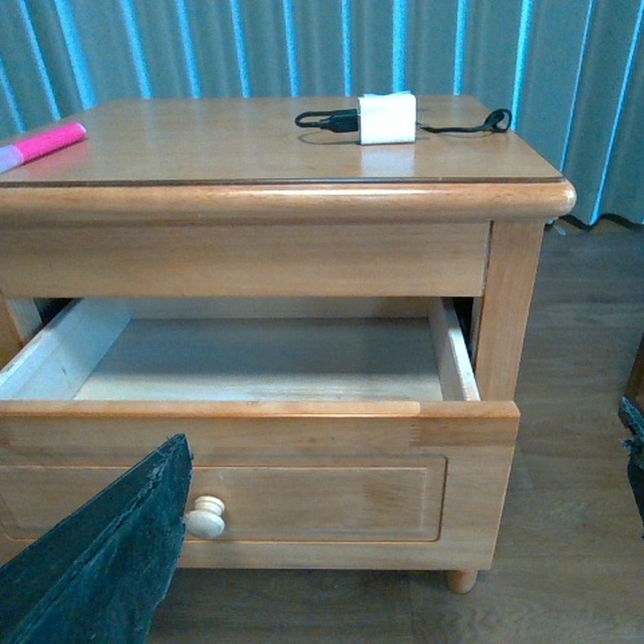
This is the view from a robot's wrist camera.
sideways and up-down fingertip shift to the knob = left: 3.9 in / down: 7.6 in
tip-to-drawer at (350, 450) offset = left: 0.5 in / down: 5.9 in / forward: 6.3 in
L/R offset from the jaws to the pink marker = left: 10.5 in
gripper advance to level with the knob = 5.6 in
the pink marker observed depth = 15.4 in
